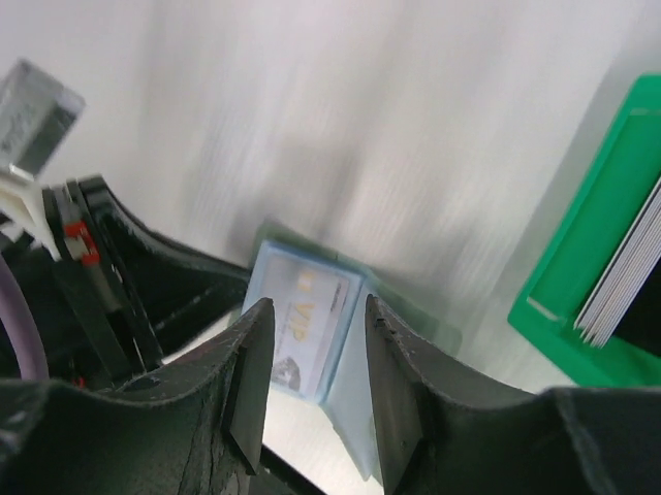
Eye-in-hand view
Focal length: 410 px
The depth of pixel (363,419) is 25.4 centimetres.
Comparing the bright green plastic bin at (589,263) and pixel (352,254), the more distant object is pixel (352,254).
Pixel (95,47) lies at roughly 34.1 centimetres from the camera.
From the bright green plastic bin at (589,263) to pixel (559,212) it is 4.1 centimetres.
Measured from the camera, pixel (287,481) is 29.8 centimetres away.
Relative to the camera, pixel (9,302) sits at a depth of 15.9 centimetres.
